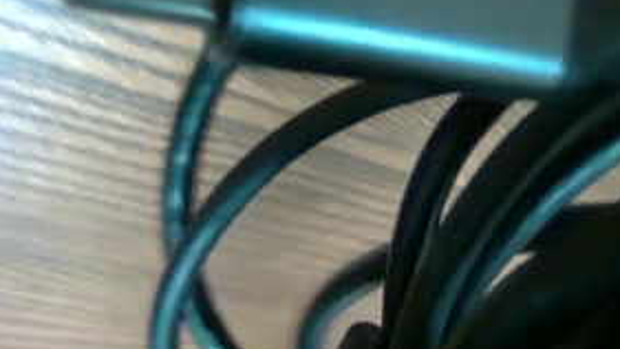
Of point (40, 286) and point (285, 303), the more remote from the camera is point (285, 303).
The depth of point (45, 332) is 33.7 cm.
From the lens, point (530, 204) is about 8.1 cm away.
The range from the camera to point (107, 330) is 34.7 cm.
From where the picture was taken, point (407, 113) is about 28.3 cm away.
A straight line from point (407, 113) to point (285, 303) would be 13.0 cm long.
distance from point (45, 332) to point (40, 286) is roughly 3.4 cm
